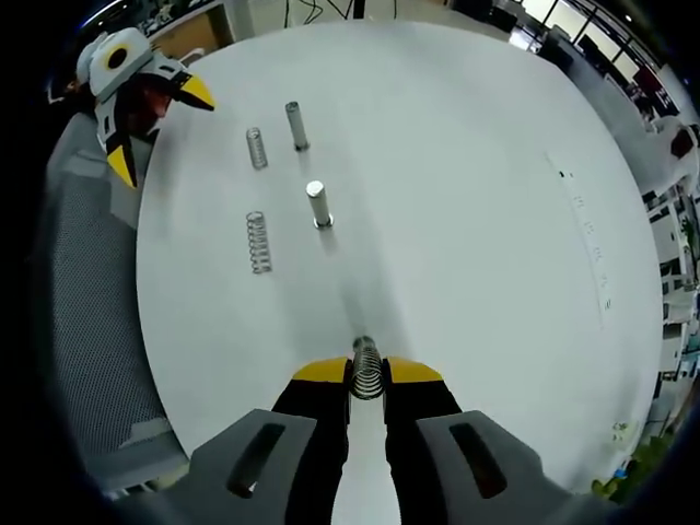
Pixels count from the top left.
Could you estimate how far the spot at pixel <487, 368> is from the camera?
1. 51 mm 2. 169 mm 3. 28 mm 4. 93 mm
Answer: 2
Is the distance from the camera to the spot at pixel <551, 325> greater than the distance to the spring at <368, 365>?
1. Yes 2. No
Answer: 1
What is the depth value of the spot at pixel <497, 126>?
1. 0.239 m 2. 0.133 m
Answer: 1
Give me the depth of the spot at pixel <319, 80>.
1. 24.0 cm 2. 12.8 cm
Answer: 1
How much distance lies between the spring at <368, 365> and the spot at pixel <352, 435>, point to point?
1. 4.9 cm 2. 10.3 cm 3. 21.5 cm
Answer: 2
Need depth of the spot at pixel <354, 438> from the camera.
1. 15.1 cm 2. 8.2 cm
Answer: 1
